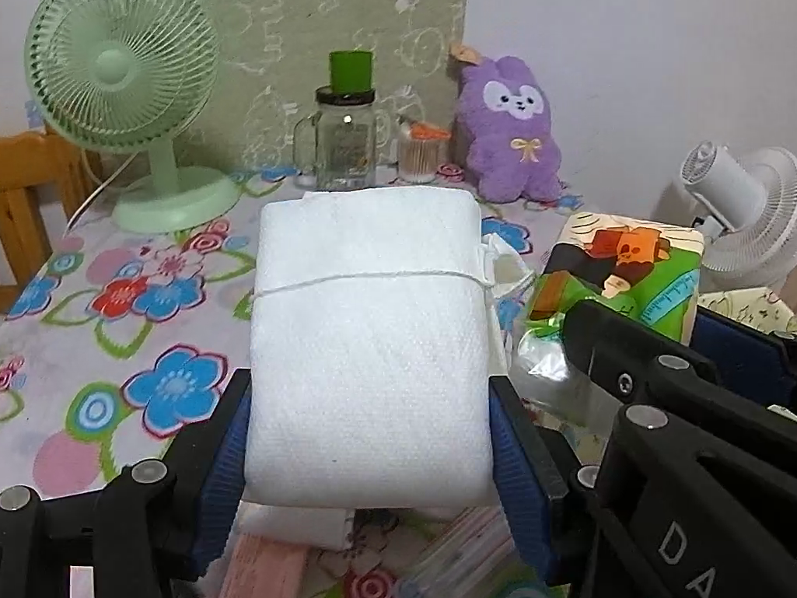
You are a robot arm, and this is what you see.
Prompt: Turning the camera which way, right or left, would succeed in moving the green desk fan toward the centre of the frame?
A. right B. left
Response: B

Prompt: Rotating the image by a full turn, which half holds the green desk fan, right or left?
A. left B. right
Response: A

